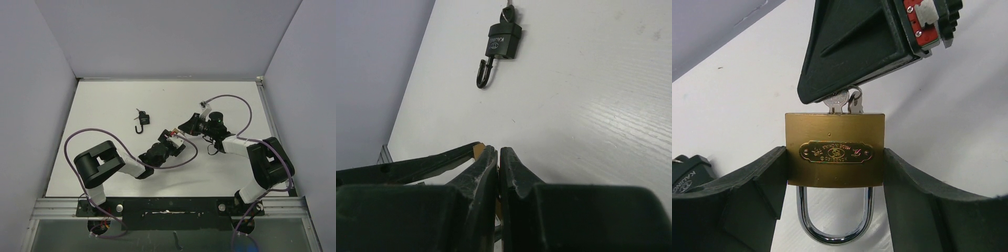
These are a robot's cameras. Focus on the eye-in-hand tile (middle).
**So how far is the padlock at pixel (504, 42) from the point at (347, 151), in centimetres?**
~65.8 cm

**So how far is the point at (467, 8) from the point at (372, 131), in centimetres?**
~51.1 cm

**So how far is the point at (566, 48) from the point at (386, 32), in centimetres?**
~57.9 cm

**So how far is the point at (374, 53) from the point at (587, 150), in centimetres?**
~65.8 cm

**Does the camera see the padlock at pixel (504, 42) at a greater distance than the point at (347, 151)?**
nope

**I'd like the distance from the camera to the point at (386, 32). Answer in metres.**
~0.605 m

